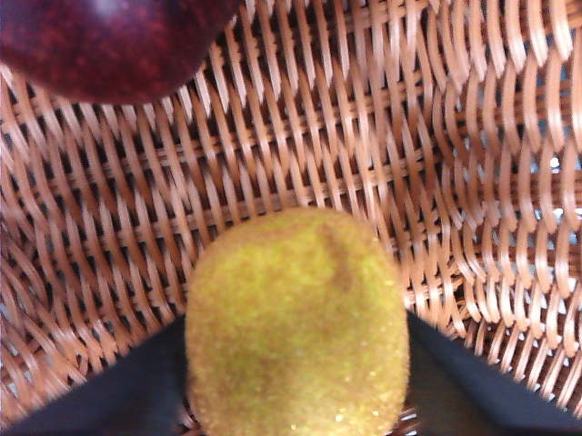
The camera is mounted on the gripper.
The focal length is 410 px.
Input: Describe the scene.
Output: A fuzzy, brownish-yellow fruit that looks like a kiwi sits between two dark gripper fingers. Behind it is a brown woven wicker surface, likely a basket. Part of a shiny dark red fruit shows at the top left.
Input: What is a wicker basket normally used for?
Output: Holding or carrying things
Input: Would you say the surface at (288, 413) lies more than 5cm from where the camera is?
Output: yes
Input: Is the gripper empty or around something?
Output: Around something
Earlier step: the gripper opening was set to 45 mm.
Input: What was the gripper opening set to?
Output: 45 mm
